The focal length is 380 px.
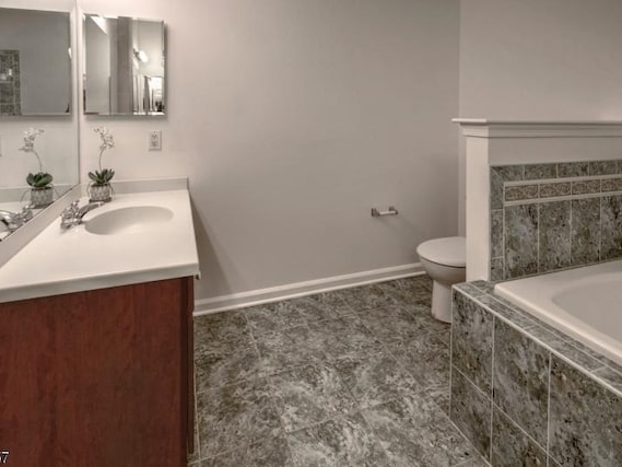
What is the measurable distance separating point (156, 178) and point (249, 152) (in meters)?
0.59

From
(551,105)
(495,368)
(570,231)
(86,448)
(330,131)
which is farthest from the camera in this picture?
(330,131)

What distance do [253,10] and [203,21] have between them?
313mm

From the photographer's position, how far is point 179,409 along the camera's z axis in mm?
1093

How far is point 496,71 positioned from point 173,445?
2.83 metres

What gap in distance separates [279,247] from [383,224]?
0.83m

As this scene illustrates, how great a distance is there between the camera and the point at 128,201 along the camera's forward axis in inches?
76.3

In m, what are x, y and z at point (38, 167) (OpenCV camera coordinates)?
(-1.05, -0.25, 1.42)

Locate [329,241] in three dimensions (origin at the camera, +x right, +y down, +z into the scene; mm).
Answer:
(132, 55, 2712)

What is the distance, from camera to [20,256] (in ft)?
3.59

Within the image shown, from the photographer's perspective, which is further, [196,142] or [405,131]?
[405,131]

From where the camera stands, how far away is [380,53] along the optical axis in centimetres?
264

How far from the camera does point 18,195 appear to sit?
122 centimetres

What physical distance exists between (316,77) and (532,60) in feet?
4.30

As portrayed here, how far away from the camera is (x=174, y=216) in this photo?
5.40 ft

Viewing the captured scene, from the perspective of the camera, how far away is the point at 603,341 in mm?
1059

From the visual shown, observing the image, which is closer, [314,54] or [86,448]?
[86,448]

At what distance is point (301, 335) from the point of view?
2159 millimetres

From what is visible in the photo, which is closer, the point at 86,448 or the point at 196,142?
the point at 86,448

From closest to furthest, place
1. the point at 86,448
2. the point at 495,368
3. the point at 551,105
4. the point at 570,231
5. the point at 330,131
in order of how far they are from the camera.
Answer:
the point at 86,448 → the point at 495,368 → the point at 570,231 → the point at 551,105 → the point at 330,131

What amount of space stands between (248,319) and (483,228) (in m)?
1.46

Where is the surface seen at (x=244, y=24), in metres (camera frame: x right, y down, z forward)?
(-0.40, -1.26, 2.25)

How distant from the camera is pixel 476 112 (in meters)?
2.78
